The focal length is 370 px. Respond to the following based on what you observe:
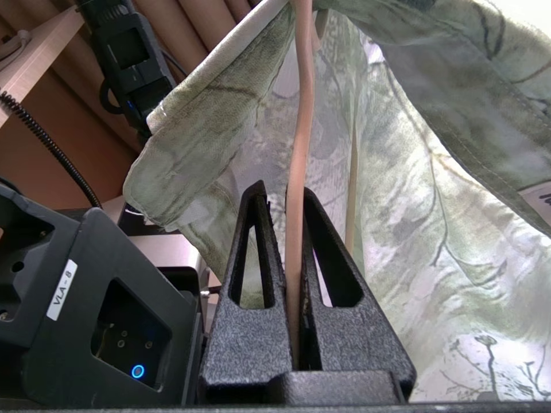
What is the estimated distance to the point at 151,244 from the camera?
21.22 inches

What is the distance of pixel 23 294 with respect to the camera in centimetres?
21.9

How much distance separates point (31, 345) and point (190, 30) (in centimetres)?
128.1

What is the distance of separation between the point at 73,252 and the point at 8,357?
0.08m

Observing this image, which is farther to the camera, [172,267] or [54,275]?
[172,267]

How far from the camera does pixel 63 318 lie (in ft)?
0.78

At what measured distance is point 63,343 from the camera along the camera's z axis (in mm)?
236

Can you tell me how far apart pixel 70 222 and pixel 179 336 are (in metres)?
0.22

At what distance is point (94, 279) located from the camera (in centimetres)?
27.5

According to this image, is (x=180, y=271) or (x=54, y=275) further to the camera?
(x=180, y=271)

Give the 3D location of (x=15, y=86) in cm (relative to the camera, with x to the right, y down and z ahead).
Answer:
(-74.0, -34.1, 99.5)

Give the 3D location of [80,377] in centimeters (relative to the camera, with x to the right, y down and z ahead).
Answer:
(-13.8, 12.1, 25.0)

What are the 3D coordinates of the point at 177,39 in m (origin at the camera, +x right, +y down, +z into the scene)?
(-0.343, -0.583, 1.269)

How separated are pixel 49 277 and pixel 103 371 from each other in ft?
0.30

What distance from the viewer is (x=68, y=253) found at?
25.1cm

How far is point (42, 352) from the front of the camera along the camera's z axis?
0.714 feet

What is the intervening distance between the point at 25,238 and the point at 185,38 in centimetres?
120.5

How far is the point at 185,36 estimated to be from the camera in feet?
4.16

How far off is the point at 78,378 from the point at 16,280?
8.3 centimetres

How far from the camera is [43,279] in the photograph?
23.1 cm
